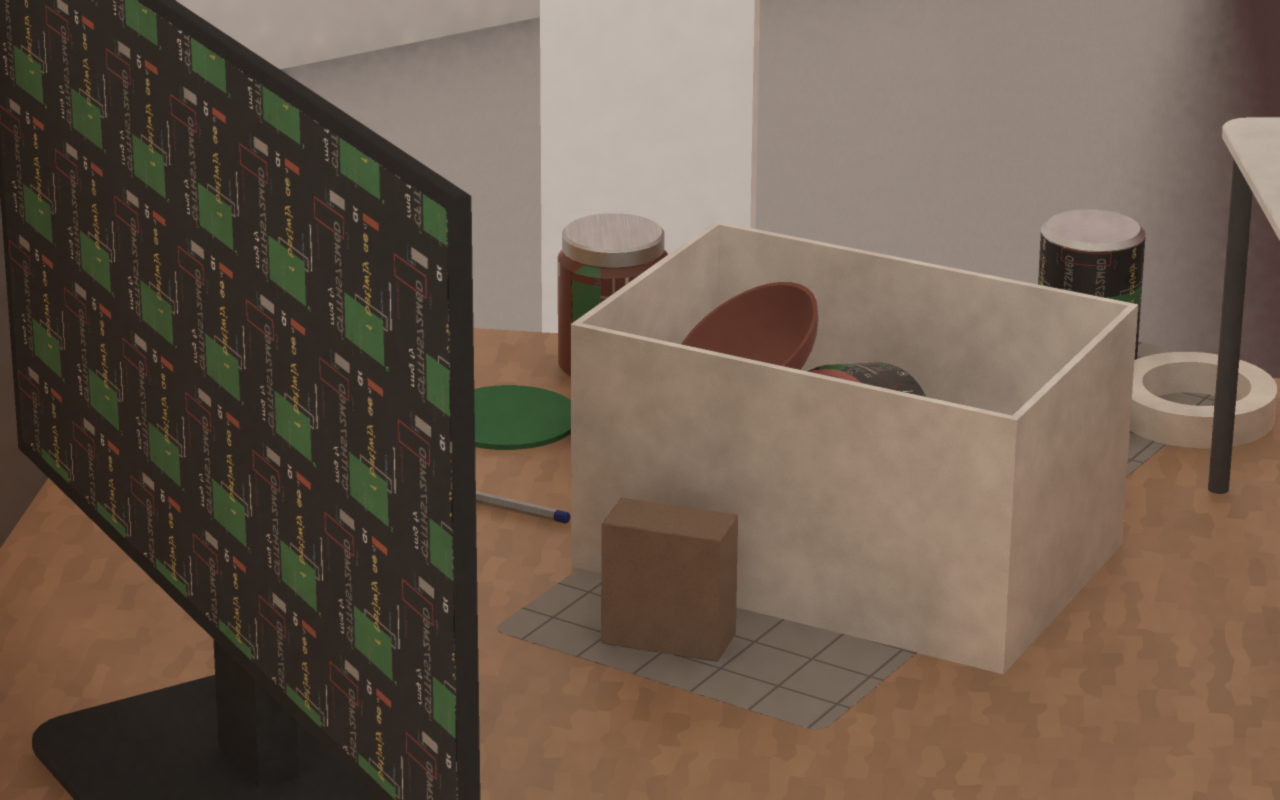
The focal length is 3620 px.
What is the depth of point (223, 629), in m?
2.023
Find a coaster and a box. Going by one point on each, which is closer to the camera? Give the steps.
Coaster: at (519, 417), depth ≈ 253.1 cm
Box: at (669, 579), depth ≈ 220.1 cm
Comparison: 220.1 < 253.1
Answer: box
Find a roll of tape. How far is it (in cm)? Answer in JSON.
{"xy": [1191, 418], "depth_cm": 249.1}
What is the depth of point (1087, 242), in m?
2.550
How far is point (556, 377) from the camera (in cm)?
260.4
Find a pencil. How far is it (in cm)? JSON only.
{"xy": [522, 507], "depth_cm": 239.7}
